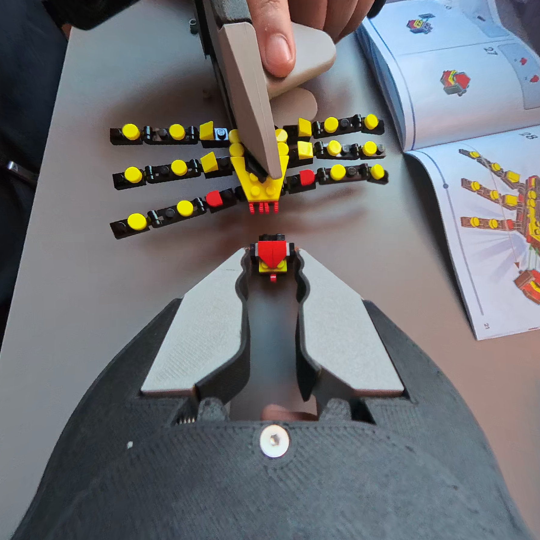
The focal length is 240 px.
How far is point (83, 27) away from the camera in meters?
0.156

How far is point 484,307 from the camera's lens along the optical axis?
13.8cm

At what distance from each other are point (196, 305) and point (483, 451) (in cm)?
8.8

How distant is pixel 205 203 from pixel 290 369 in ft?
0.342

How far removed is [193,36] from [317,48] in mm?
153

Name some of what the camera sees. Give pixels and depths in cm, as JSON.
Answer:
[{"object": "grey table", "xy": [78, 282], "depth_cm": 15.9}, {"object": "open instruction booklet", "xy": [469, 172], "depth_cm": 15.0}, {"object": "black spider model", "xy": [259, 185], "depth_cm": 13.0}]

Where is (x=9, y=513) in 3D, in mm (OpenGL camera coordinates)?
(-136, -127, -126)

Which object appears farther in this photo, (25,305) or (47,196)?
(47,196)

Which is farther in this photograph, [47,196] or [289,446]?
[47,196]

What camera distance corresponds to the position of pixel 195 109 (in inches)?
7.56

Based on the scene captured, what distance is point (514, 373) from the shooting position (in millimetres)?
131

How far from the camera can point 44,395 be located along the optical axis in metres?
0.141

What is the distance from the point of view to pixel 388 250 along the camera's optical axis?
15.4 centimetres

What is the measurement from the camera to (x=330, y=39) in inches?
5.00

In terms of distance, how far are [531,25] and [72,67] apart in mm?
370

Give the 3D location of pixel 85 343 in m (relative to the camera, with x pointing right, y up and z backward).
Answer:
(-0.112, -0.044, -0.148)

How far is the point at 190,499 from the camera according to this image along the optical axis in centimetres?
4.2

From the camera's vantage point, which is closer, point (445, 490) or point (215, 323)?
point (445, 490)
